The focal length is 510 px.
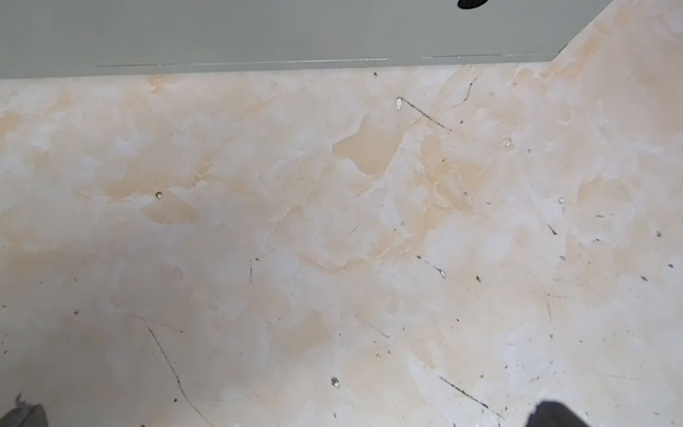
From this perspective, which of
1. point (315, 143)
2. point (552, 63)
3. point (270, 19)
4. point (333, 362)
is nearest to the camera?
point (270, 19)

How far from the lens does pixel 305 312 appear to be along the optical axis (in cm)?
26.0

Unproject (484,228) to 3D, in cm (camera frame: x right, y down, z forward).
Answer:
(7.5, 0.6, 28.6)

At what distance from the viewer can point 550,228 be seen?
292 mm

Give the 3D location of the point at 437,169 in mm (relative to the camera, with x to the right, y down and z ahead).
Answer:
(51, -25, 288)

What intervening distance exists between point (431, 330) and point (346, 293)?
0.045 metres

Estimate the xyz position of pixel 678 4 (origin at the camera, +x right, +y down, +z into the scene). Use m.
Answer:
(0.213, -0.127, 0.339)

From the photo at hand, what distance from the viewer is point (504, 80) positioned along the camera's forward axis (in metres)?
0.307

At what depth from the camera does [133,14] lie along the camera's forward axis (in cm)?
21.5

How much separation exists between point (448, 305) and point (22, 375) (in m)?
0.210

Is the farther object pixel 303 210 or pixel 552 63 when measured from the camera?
pixel 552 63

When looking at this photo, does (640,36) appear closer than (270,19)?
No

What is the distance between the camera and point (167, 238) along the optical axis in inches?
10.06

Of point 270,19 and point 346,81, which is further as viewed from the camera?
point 346,81

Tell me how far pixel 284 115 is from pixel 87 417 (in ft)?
0.557

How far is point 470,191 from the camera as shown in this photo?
0.289 meters

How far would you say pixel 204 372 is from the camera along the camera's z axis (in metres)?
0.247

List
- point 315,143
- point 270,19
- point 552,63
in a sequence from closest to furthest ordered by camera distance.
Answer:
point 270,19 → point 315,143 → point 552,63

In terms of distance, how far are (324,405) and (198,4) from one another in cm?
18.5

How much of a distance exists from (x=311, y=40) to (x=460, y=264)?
0.441 ft

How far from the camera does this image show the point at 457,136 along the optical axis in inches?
11.59

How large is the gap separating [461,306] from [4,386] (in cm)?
22.4

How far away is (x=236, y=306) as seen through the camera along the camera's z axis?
0.836 ft
